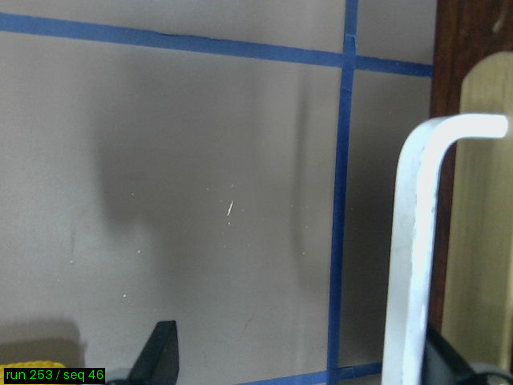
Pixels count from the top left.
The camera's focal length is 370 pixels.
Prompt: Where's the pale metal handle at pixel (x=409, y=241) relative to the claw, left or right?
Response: right

